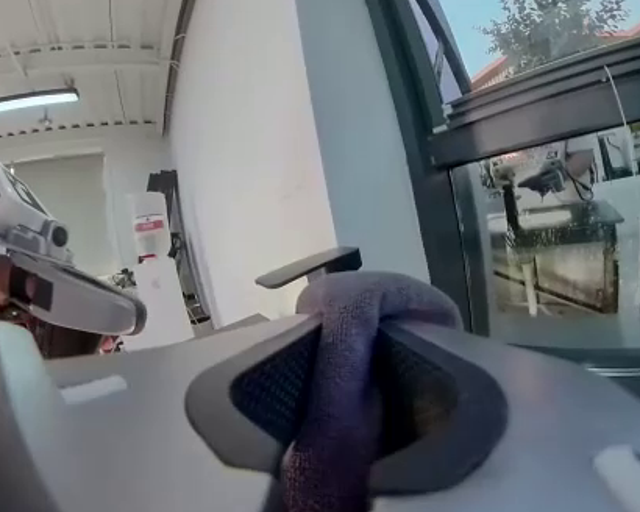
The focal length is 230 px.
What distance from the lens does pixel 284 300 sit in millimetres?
568

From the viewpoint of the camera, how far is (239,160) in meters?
0.62

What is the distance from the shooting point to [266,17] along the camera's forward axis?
1.153 feet

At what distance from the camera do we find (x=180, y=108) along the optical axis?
178.3 centimetres

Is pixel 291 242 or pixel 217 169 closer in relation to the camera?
pixel 291 242

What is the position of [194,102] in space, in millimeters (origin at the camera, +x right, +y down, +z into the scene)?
(-792, -871, 1157)

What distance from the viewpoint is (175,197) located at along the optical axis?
2627 mm

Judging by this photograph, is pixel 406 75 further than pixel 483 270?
No

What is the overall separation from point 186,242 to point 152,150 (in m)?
2.02

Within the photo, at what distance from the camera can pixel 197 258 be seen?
2.02 m

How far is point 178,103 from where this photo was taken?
190.0 centimetres

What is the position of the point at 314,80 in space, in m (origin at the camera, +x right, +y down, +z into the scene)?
(-0.016, -0.271, 0.304)

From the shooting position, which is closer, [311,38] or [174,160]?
[311,38]

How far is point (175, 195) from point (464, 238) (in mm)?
3030

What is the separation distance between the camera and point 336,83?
1.076ft

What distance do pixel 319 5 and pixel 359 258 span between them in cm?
47.8

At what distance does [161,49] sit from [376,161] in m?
2.60
